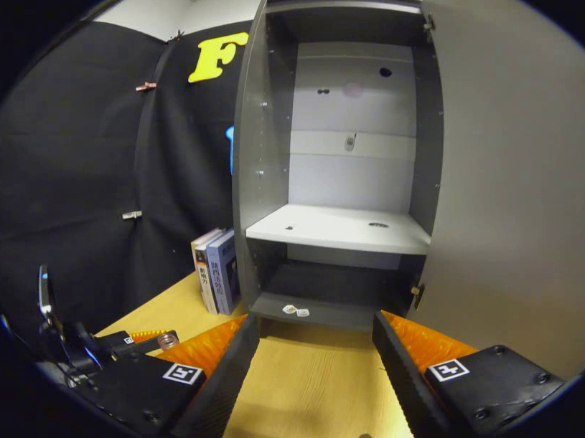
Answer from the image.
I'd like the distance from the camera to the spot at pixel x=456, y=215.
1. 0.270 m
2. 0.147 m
1
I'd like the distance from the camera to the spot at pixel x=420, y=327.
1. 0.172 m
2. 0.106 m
2
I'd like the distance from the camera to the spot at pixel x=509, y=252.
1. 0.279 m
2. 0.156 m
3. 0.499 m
2
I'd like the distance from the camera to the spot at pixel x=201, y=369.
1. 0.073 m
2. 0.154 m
1
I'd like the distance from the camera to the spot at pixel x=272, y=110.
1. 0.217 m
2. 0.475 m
2
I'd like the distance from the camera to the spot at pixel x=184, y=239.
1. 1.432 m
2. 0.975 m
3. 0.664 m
2
